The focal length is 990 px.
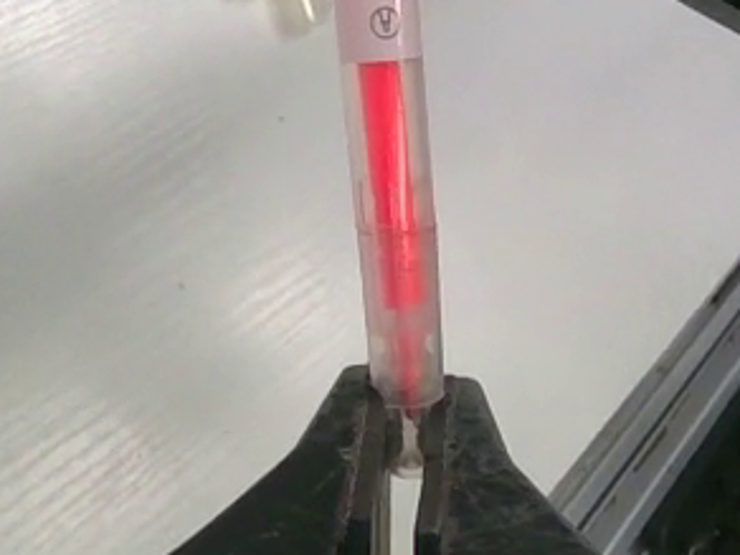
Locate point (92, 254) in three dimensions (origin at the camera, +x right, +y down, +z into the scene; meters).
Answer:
(-0.079, -0.006, 0.291)

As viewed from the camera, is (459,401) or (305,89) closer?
(459,401)

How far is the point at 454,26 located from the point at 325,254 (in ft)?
0.369

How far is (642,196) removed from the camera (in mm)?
448

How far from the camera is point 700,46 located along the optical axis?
0.489m

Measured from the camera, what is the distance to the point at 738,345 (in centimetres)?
47.4

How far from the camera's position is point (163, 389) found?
299 mm

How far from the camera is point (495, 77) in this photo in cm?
39.7

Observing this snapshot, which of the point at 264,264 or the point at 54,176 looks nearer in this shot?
the point at 54,176

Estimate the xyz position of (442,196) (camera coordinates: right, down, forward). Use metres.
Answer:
(0.028, -0.030, 0.373)

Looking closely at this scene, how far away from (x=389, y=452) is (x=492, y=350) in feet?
0.864

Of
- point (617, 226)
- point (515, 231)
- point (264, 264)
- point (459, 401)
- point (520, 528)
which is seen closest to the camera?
point (520, 528)

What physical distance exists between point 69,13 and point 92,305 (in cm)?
8.5

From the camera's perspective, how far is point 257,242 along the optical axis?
1.061ft

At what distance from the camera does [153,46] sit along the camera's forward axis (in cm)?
30.9

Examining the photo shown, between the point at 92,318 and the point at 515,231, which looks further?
the point at 515,231

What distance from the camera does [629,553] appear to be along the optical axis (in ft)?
1.352

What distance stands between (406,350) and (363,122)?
29mm

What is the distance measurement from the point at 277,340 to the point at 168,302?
0.129 feet

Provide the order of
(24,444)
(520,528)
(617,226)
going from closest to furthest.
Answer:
(520,528)
(24,444)
(617,226)

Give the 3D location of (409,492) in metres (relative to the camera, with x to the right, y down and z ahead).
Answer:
(0.014, 0.075, 0.346)

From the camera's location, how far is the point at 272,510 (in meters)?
0.092

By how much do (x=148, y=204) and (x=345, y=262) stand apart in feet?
0.239
